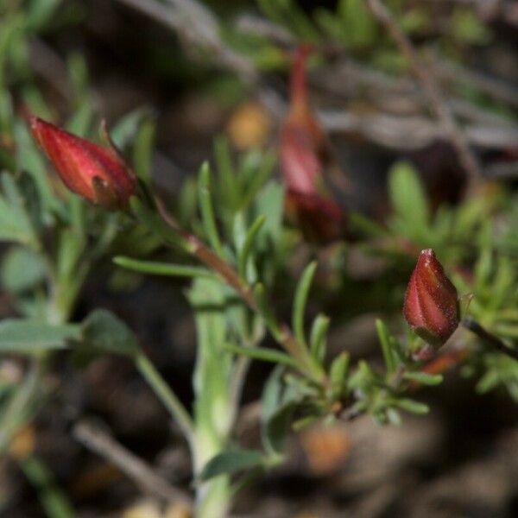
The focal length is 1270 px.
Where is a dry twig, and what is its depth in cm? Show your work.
Location: (127, 463)
Edge pixels: (75, 425), (190, 503)
Apparent span = sqrt((190 - 75)**2 + (503 - 425)**2) = 139 px
Physical span ~ 1.4 cm
Depth = focal length * physical span / apparent span = 1270 * 1.4 / 139 = 12.8 cm
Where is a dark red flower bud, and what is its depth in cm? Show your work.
Location: (307, 164)
Edge pixels: (297, 50), (321, 242)
Apparent span = sqrt((321 - 297)**2 + (242 - 50)**2) = 193 px
Physical span ~ 1.8 cm
Depth = focal length * physical span / apparent span = 1270 * 1.8 / 193 = 11.8 cm
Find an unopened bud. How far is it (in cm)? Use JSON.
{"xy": [86, 165], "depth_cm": 9.2}
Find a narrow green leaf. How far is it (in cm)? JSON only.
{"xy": [162, 268], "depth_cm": 10.0}
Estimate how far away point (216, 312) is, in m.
0.11
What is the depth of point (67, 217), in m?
0.12
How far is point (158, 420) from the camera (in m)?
0.15
